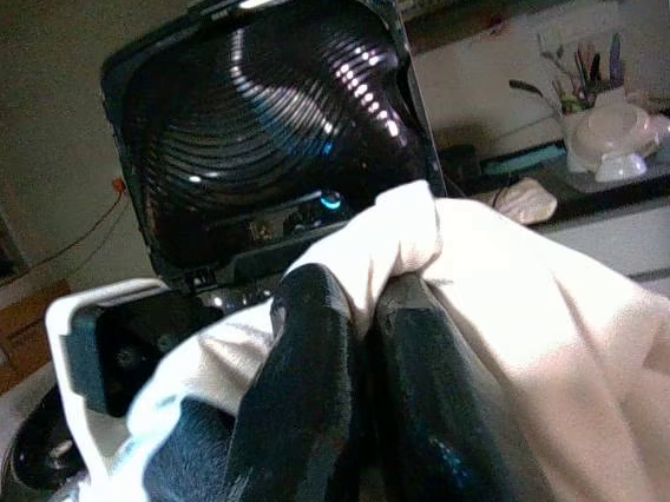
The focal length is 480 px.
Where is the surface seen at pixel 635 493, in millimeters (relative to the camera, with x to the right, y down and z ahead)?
(47, 38, 76)

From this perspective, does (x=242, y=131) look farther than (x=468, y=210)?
Yes

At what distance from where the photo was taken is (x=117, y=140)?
2.319ft

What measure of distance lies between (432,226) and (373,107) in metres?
0.52

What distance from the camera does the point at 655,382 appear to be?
0.10 m

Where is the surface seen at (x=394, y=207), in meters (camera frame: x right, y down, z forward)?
(0.012, -0.009, 0.095)

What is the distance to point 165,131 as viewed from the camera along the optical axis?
66.9 cm

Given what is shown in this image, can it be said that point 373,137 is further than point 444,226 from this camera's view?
Yes

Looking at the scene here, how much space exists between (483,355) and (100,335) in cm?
12.3

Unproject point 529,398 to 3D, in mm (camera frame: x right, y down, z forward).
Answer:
(33, 25, 82)

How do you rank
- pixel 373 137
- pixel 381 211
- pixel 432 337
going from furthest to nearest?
pixel 373 137 > pixel 381 211 > pixel 432 337

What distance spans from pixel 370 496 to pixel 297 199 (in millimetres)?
578

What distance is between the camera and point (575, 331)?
92 millimetres

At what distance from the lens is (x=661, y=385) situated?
9.6cm

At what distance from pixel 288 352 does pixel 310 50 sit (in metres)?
0.60

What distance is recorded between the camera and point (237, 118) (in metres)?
0.64

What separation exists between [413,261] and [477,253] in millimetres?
16

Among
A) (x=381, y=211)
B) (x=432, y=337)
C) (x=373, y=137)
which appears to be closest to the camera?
(x=432, y=337)

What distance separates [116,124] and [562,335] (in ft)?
2.41

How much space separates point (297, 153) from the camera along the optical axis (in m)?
0.62

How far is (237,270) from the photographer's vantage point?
680 mm

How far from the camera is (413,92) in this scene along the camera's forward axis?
0.60 m

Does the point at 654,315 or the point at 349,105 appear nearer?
the point at 654,315
